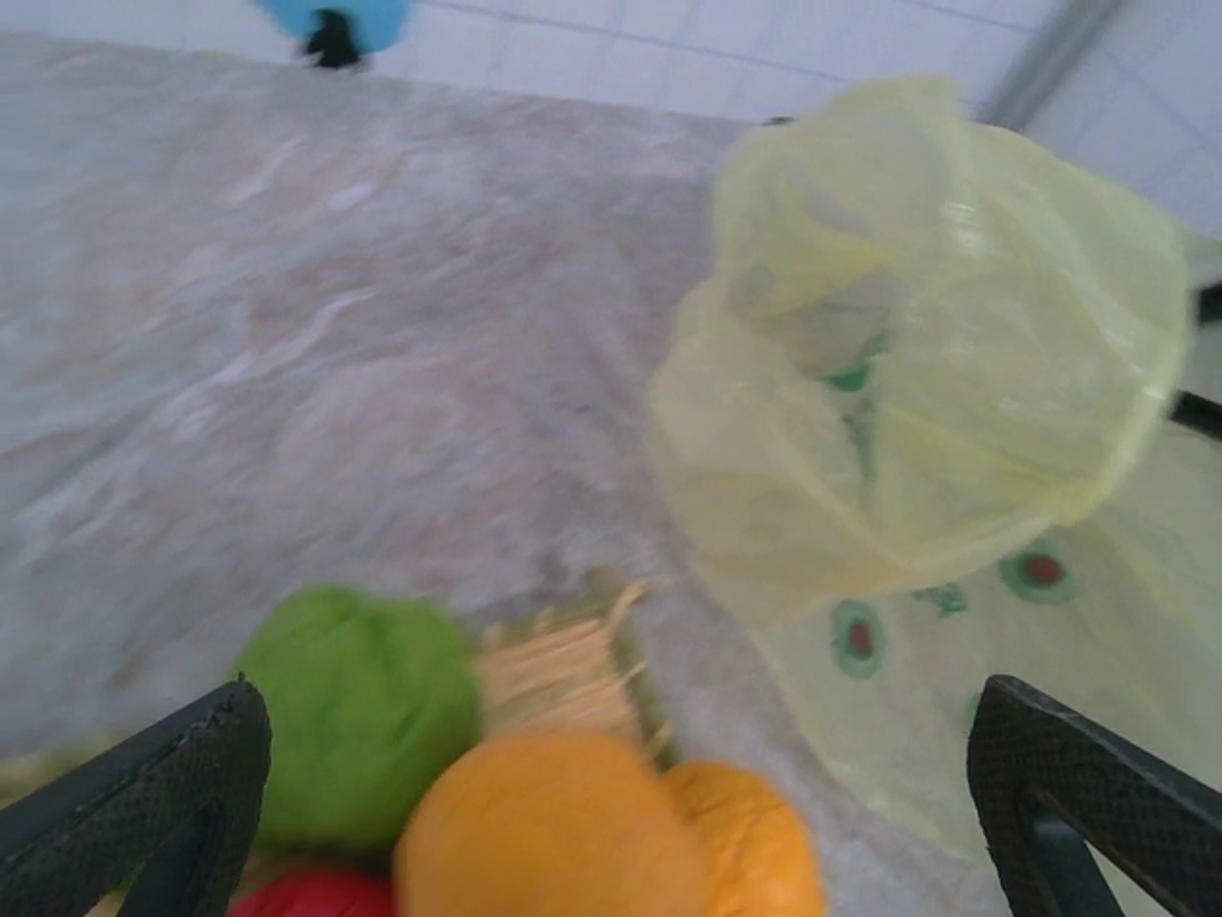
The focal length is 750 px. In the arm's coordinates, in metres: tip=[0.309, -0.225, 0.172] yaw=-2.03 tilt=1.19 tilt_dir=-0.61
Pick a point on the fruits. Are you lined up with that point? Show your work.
Fruits: at (556, 830)
Spot straight below the gripper: (497, 838)
Gap right in the picture: about 0.011 m
Gap up in the picture: about 0.002 m
Picture right, in the arm's axes = (cos(yaw), sin(yaw)) = (cos(-2.03), sin(-2.03)) = (-0.443, -0.896)
Picture up, in the arm's axes = (-sin(yaw), cos(yaw)) = (0.896, -0.443)
Move = gap right * picture right + gap up * picture up = 0.011 * (-0.443, -0.896) + 0.002 * (0.896, -0.443) = (-0.003, -0.011) m
New position = tip + move = (0.309, -0.225) + (-0.003, -0.011) = (0.306, -0.236) m
Distance to move = sqrt((-0.003)^2 + (-0.011)^2) = 0.011 m
Lined up (within 0.02 m)? 0.011 < 0.02, so yes
